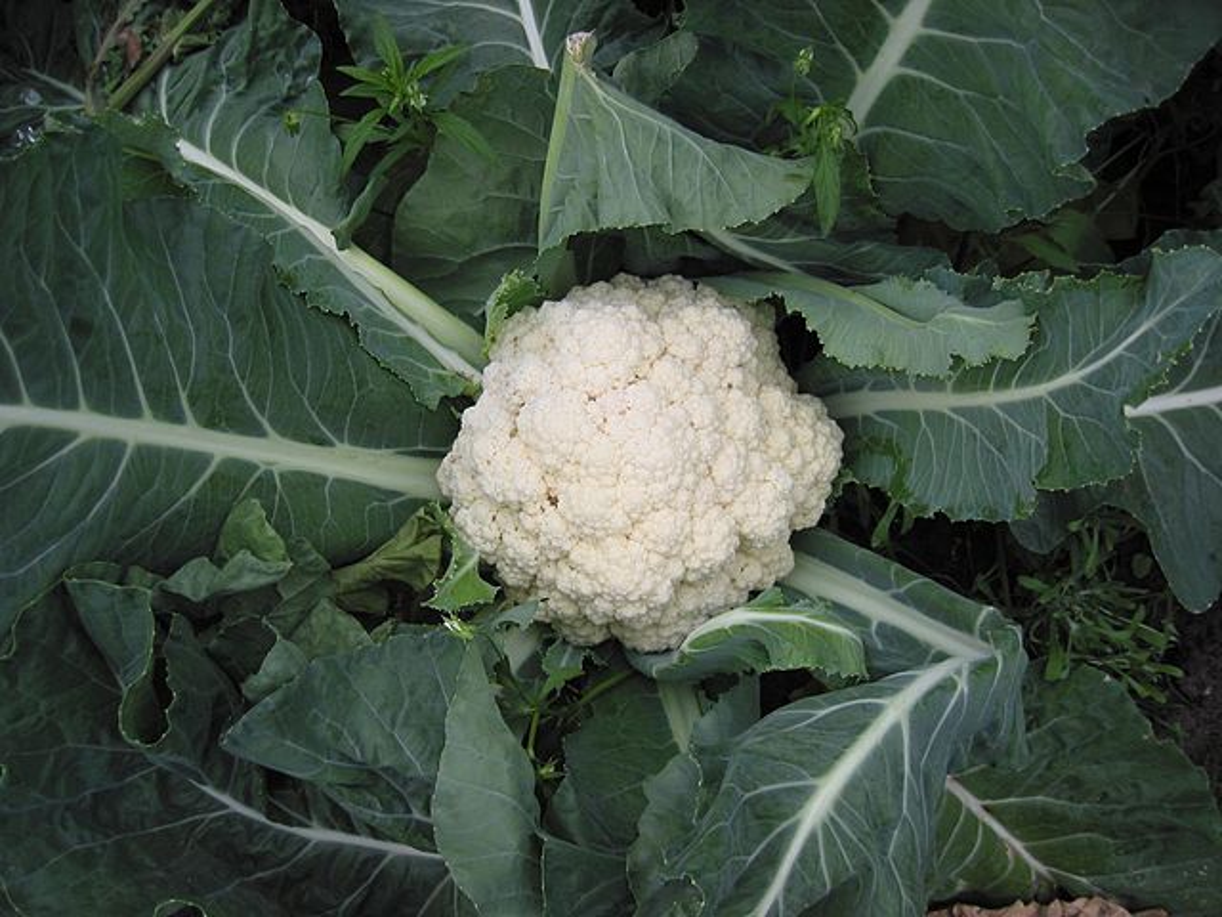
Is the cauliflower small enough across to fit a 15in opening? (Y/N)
Y
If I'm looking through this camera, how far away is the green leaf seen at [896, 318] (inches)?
32.8in
